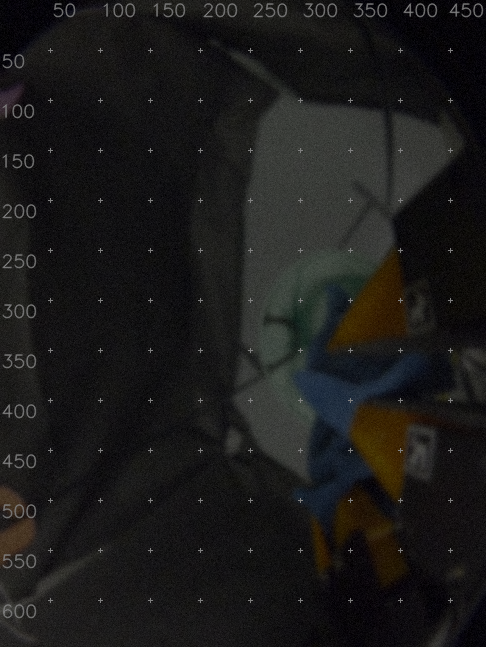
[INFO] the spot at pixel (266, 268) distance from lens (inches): 37.9
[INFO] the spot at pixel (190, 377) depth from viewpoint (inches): 36.0
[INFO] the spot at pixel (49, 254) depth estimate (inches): 17.2
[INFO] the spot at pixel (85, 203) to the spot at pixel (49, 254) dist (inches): 6.0
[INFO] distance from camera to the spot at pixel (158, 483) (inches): 30.1
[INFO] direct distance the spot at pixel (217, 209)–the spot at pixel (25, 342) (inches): 31.5
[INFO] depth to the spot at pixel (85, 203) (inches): 19.6
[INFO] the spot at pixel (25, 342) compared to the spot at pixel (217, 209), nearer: spot at pixel (25, 342)
